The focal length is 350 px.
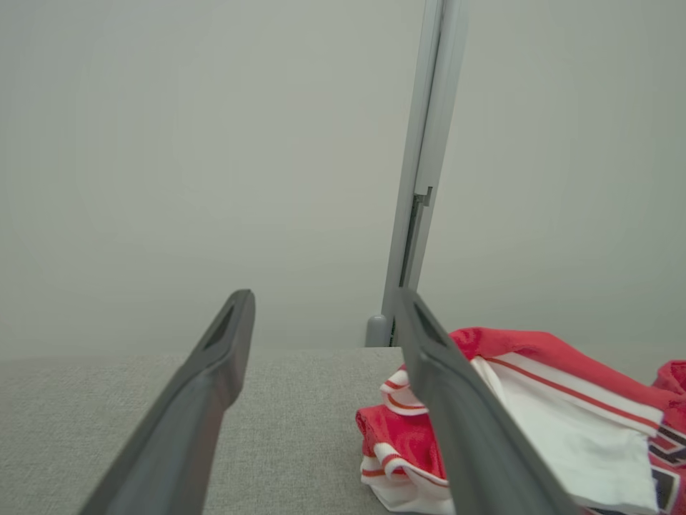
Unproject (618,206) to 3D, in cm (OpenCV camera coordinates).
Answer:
(54.0, -10.0, 68.6)

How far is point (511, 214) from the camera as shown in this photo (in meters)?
0.665

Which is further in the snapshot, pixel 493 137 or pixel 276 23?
pixel 493 137

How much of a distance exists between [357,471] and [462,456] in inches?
7.98

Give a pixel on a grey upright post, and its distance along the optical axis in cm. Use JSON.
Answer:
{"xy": [421, 179], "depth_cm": 62.8}

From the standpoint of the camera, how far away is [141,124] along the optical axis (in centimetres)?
54.1

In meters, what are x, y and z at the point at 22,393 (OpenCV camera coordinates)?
(-0.285, 0.120, 0.287)

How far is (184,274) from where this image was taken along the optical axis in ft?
2.075

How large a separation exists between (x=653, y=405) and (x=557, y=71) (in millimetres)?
575

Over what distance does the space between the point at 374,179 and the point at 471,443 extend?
587 mm

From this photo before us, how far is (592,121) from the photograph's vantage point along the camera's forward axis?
621 mm

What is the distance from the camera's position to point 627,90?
610mm

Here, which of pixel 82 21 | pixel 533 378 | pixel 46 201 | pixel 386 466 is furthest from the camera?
pixel 46 201

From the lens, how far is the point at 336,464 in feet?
0.776

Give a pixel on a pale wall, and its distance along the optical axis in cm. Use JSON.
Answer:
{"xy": [88, 142], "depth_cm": 53.8}

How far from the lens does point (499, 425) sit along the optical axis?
63 mm

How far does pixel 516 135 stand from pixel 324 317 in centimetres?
48.1

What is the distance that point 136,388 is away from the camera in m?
0.300
